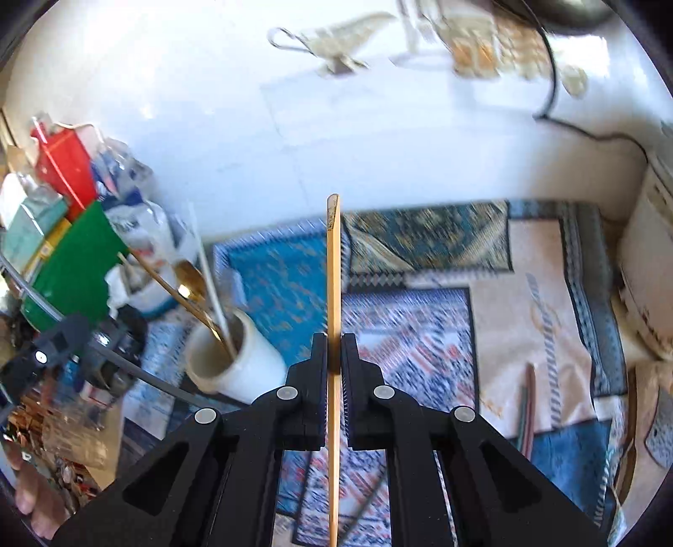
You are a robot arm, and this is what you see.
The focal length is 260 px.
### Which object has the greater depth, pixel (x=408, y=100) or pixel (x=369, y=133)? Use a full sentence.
Of pixel (x=408, y=100) and pixel (x=369, y=133), the one farther from the camera is pixel (x=369, y=133).

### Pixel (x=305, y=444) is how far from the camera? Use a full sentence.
Pixel (x=305, y=444) has a depth from the camera of 0.066 m.

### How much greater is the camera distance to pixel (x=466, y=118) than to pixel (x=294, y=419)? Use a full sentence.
Behind pixel (x=294, y=419), at a greater camera distance, sits pixel (x=466, y=118), by 0.153 m.

